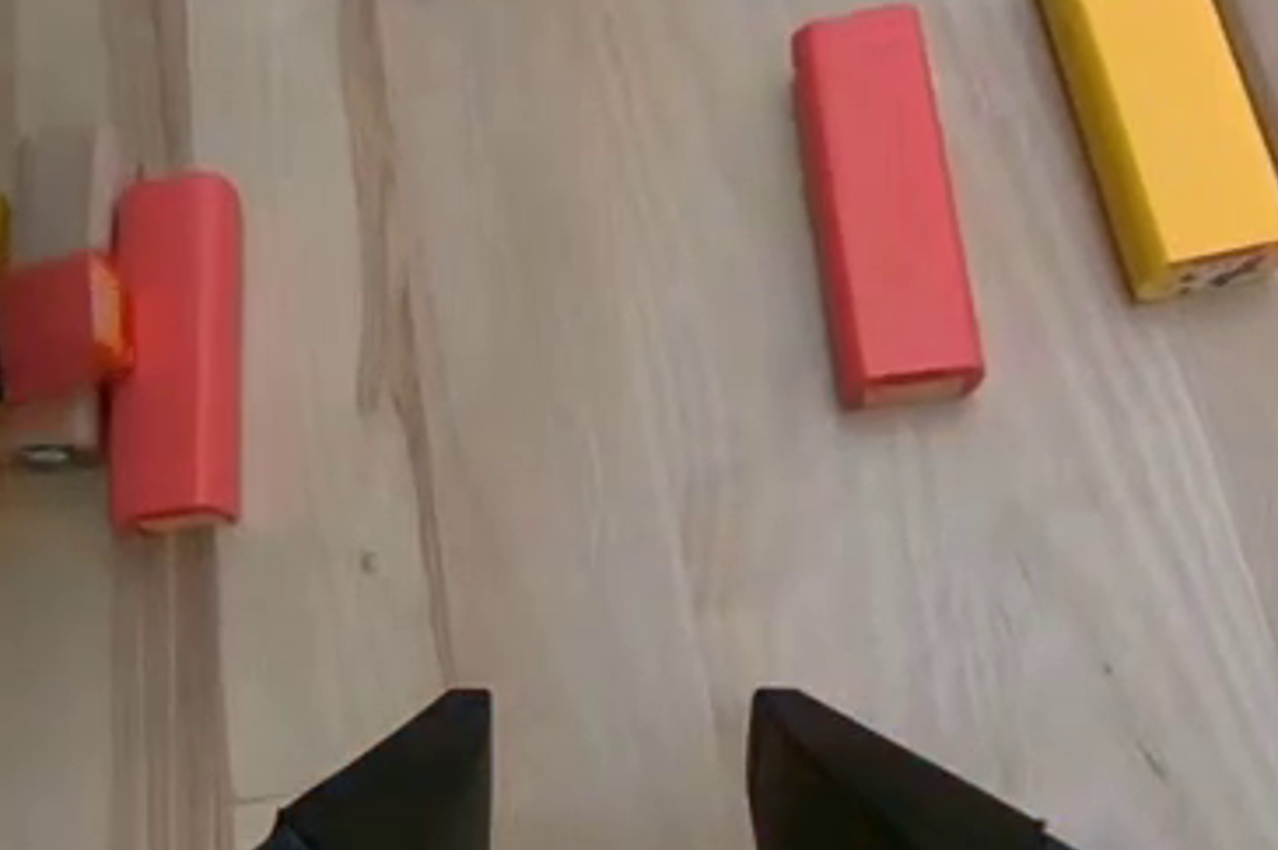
The red block at (880, 183) has a width of 2.5 cm.
